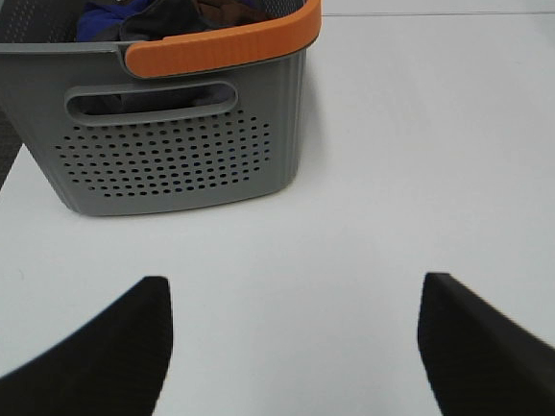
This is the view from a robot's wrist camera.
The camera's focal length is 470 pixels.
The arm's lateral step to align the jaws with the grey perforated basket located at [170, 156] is 9.8cm to the left.
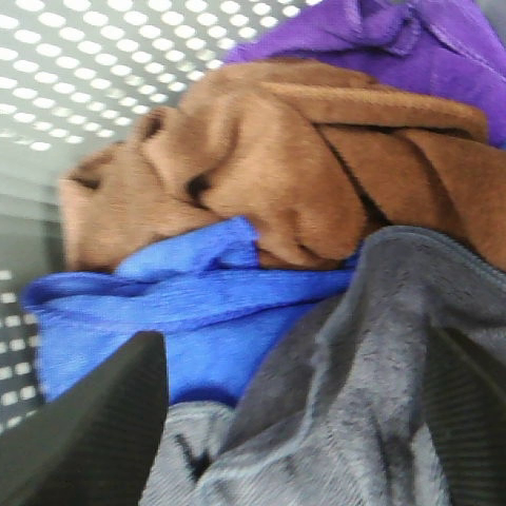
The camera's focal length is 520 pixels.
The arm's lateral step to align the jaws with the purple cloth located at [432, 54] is 6.2cm to the right.
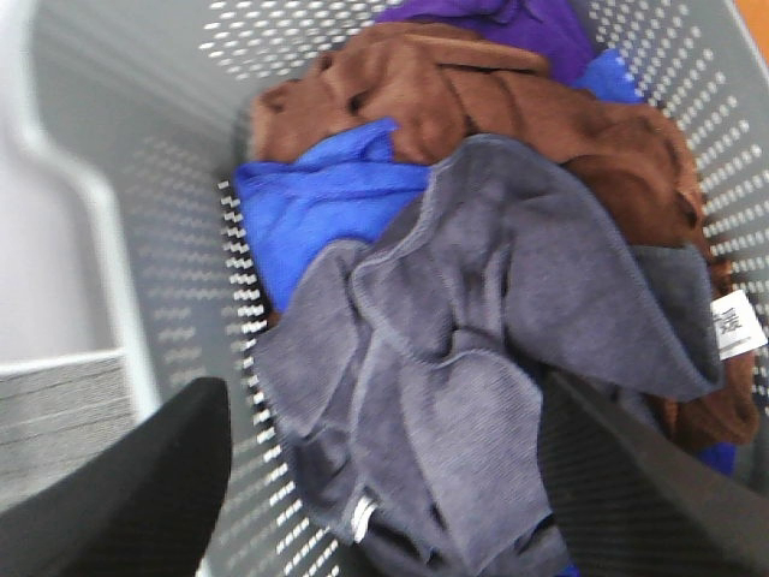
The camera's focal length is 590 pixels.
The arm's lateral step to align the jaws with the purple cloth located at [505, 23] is 7.9cm to the right.
